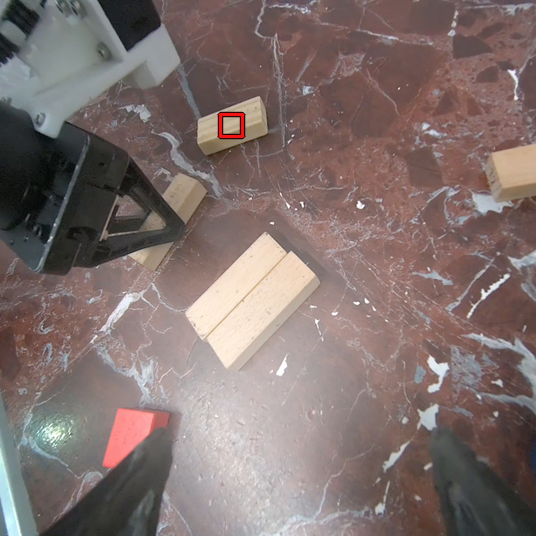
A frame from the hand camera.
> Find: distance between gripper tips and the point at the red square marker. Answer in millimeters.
236
